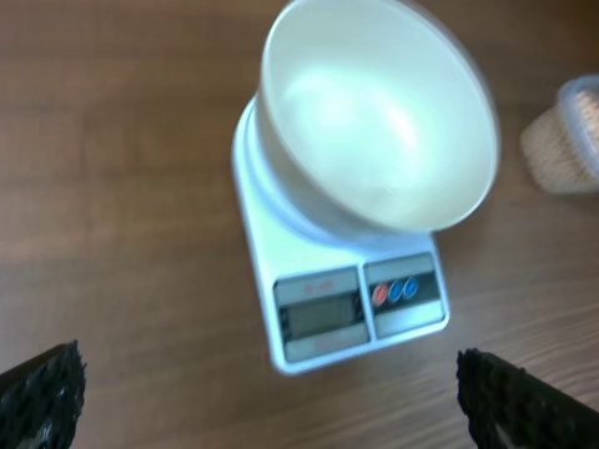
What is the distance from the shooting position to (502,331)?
36.2cm

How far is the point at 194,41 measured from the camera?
0.33 meters

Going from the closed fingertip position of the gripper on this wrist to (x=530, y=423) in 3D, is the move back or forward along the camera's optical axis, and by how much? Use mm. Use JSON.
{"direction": "back", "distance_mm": 20}

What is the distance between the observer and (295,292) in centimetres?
27.4

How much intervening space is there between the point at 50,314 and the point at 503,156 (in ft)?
1.43

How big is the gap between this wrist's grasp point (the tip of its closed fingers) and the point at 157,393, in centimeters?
18.1

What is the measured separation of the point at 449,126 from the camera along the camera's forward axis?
0.986 feet

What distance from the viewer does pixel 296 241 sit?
0.933ft

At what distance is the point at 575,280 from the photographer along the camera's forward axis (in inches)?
16.57

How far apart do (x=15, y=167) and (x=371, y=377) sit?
282mm

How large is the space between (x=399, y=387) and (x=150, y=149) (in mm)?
256

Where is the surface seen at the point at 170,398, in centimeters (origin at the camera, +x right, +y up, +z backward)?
(-7.9, -10.7, -24.3)

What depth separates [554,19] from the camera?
1.881 feet

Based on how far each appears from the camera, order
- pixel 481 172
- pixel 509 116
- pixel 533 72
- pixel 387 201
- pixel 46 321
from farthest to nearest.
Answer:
pixel 533 72 → pixel 509 116 → pixel 387 201 → pixel 481 172 → pixel 46 321

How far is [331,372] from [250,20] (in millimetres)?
305

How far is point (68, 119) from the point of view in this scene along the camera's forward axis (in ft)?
0.89

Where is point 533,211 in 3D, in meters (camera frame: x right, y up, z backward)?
(0.242, 0.013, -0.428)

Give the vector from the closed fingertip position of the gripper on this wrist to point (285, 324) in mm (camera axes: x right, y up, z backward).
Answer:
(-4, -32, -172)

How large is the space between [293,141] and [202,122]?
0.256 ft

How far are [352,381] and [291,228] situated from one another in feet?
0.39

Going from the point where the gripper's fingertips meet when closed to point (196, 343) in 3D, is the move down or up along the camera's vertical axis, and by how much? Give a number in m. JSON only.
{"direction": "down", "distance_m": 0.043}

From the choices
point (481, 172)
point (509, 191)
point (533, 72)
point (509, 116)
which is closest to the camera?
point (481, 172)

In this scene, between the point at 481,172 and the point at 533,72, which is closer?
the point at 481,172

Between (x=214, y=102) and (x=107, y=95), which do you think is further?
(x=214, y=102)

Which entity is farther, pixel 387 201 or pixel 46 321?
pixel 387 201

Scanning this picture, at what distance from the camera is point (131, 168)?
0.28 metres

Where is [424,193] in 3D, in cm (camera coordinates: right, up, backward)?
(8.9, 2.2, -29.3)
